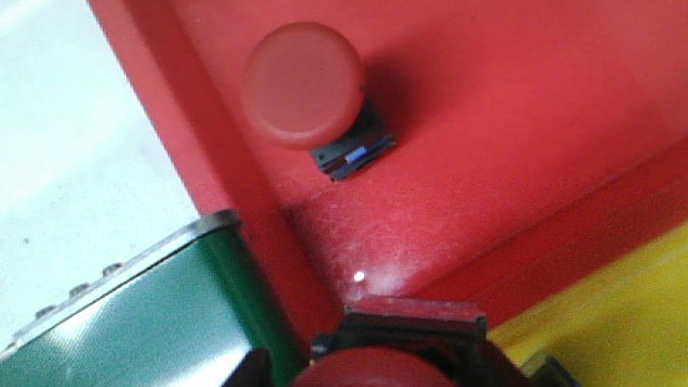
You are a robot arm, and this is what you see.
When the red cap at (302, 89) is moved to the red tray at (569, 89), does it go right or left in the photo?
right
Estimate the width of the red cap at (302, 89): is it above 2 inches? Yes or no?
no
